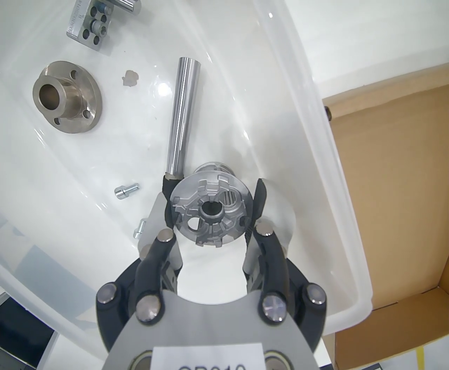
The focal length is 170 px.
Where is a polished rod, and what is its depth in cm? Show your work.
Location: (182, 115)
Opposite edges: (173, 179), (190, 58)
Span in the image = sqrt((190 - 173)^2 + (179 - 58)^2) = 122 px
True span ≈ 10.0 cm
Depth = focal length * true span / span in the image = 170 * 10.0 / 122 = 13.9 cm
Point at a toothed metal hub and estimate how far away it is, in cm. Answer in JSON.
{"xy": [210, 206], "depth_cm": 11.3}
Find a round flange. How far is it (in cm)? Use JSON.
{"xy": [67, 102], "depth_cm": 12.4}
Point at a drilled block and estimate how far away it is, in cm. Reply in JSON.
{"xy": [89, 25], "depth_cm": 10.7}
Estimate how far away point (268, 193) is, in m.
0.10
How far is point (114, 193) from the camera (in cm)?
17.7
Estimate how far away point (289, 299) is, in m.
0.07
